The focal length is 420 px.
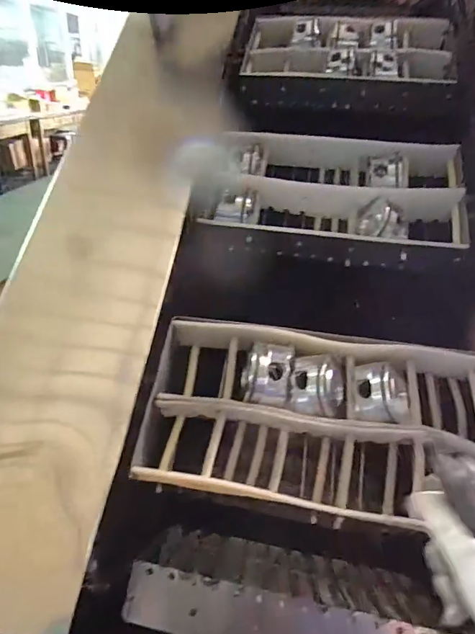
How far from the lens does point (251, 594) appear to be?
0.52m

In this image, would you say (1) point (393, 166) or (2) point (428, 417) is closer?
(2) point (428, 417)

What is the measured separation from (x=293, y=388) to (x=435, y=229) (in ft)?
1.34

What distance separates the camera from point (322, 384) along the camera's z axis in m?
0.51

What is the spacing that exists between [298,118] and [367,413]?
656 mm

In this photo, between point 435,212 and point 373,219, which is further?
point 435,212

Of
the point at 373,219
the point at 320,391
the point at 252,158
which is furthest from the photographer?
the point at 252,158

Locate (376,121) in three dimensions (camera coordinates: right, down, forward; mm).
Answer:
(283, -397, 850)

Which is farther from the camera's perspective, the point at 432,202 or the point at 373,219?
the point at 432,202

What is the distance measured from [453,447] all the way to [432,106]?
64.3 cm

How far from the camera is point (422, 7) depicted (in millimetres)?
1051

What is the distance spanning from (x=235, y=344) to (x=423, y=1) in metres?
1.04

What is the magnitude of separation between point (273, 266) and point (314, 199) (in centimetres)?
14.4

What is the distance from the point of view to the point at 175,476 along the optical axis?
505 mm

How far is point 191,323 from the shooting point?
591 millimetres

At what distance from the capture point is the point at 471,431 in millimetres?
535

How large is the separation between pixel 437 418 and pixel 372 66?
0.67m

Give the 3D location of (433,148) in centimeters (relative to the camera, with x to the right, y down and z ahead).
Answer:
(33.8, -29.1, 72.1)

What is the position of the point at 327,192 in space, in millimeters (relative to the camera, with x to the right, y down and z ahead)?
(157, -216, 727)

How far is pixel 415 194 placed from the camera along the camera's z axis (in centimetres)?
70.1

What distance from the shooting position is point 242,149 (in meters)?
0.70

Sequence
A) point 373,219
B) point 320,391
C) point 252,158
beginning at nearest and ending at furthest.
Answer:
point 320,391 → point 373,219 → point 252,158

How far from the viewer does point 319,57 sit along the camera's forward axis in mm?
826
